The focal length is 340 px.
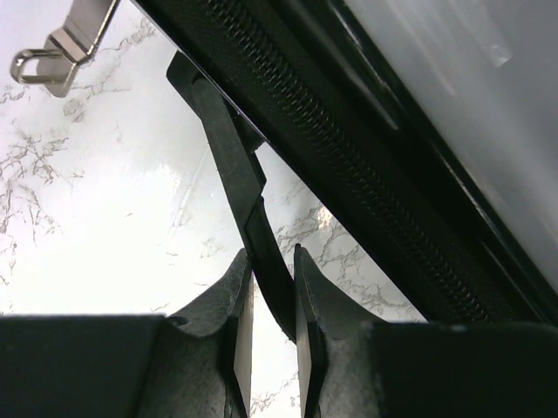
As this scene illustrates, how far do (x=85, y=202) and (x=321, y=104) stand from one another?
0.179m

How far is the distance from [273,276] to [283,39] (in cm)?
8.1

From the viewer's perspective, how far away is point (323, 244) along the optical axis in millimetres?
206

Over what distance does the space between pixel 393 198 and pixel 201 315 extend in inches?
2.11

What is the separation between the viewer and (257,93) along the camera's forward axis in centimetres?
7.9

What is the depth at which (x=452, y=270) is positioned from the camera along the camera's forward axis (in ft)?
0.290

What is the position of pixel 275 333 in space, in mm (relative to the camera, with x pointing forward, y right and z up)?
(216, -1, -79)

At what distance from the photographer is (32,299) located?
0.215m

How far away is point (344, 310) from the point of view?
0.271 feet

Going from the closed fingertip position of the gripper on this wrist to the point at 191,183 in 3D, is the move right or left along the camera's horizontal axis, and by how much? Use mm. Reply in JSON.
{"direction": "left", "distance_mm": 49}

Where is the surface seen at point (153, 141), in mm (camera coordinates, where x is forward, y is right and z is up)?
(198, -72, 40)

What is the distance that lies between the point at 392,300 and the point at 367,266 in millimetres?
27

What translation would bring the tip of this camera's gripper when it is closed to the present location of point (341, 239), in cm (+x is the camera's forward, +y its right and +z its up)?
(5.6, 4.1, 0.3)

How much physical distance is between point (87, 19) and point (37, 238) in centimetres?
18.0

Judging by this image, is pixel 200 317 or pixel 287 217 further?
pixel 287 217

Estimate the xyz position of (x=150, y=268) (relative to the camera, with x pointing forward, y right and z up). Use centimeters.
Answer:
(21.0, -7.8, -3.7)

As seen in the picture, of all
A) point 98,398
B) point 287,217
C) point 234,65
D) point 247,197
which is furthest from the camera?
point 287,217

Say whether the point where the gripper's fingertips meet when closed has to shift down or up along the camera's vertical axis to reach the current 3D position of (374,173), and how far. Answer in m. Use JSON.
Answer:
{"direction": "up", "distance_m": 0.029}

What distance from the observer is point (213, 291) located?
0.098 metres

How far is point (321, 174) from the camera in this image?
3.23 inches

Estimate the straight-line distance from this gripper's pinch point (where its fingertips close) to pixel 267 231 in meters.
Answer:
0.027

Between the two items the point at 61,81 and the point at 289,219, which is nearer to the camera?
the point at 61,81

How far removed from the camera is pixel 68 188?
204 mm

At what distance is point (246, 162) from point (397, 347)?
94mm

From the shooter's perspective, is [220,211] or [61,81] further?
[220,211]

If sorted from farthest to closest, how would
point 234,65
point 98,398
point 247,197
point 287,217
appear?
point 287,217 > point 247,197 > point 234,65 > point 98,398

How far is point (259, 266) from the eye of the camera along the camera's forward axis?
0.126 meters
